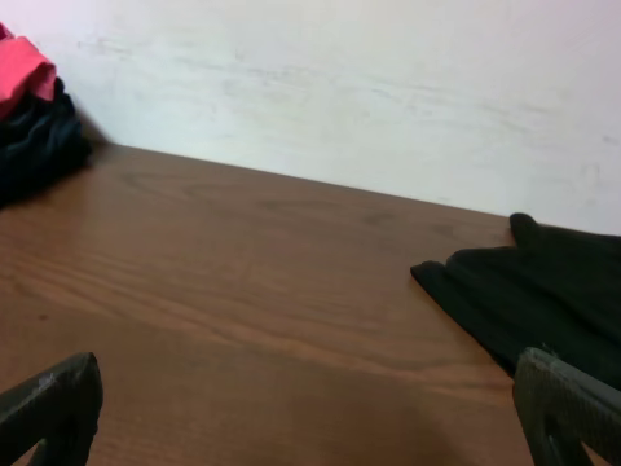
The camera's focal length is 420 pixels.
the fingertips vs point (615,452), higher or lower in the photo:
Higher
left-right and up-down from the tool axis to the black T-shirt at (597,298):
Right: 30 centimetres, down: 17 centimetres
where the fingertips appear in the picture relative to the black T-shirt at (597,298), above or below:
Below
